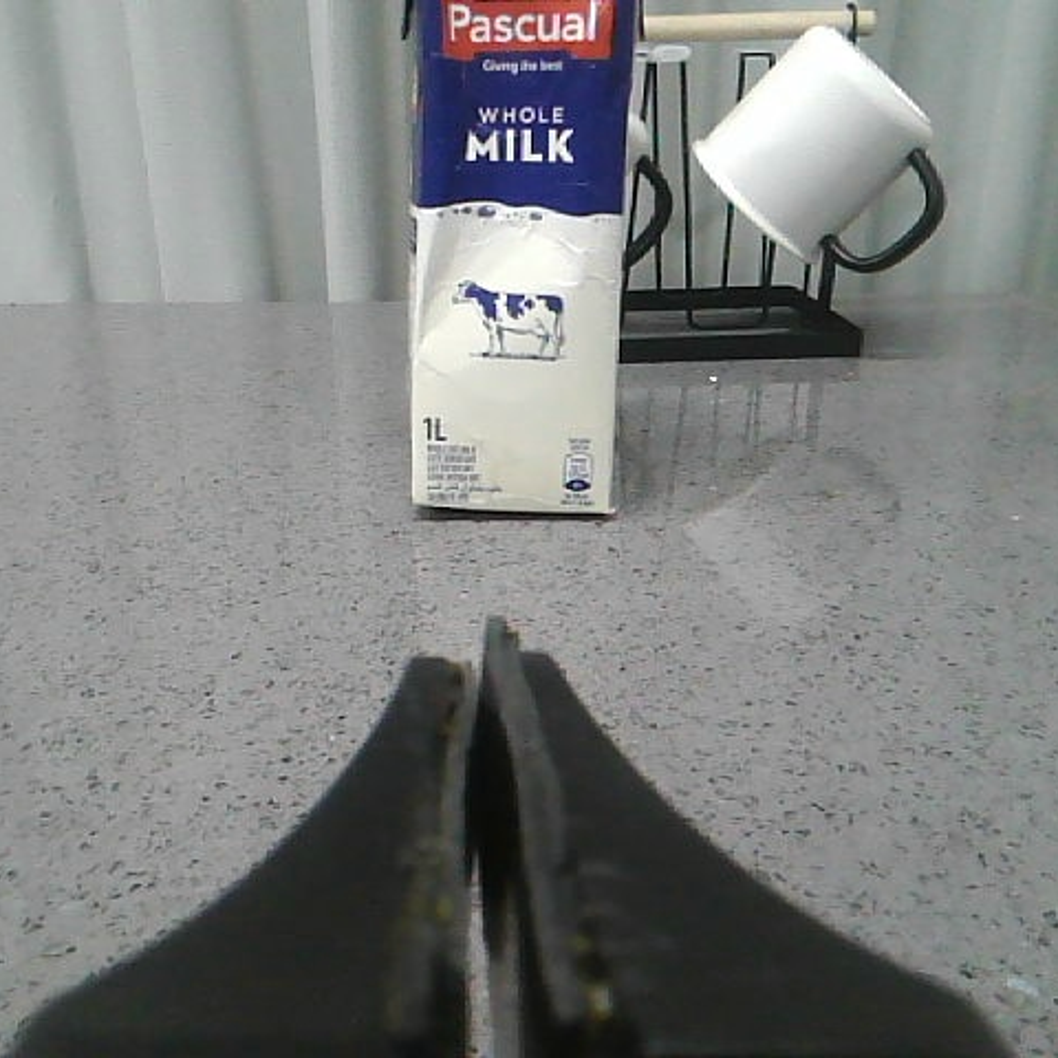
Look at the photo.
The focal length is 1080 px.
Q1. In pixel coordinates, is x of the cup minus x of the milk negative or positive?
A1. Positive

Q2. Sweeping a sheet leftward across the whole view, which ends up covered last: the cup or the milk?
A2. The milk

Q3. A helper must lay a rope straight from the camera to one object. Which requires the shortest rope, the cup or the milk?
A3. The milk

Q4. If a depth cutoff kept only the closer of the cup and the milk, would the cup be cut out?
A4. Yes

